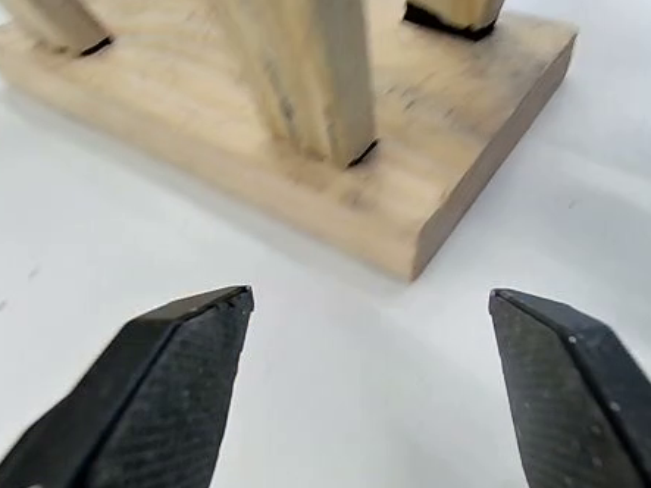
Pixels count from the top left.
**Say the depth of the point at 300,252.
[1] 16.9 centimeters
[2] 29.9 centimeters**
1

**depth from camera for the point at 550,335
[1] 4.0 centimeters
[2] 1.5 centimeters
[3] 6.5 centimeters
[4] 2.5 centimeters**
3

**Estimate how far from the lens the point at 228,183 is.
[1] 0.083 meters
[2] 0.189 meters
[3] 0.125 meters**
2

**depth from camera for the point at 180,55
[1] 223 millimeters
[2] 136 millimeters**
1

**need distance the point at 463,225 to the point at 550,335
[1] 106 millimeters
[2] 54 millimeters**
1

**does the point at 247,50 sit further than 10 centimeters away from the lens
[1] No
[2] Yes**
2

